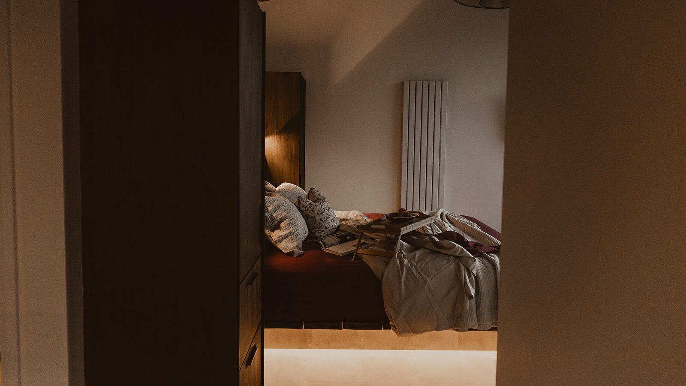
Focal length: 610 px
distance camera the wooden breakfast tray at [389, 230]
Around 4.27 m
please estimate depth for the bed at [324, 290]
Around 4.02 m
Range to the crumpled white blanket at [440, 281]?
Around 3.99 m
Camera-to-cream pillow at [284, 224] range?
Around 4.33 m
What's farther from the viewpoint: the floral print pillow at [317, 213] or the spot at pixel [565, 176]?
The floral print pillow at [317, 213]
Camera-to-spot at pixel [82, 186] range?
Around 2.83 m
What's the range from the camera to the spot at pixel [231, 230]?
Around 2.89 m
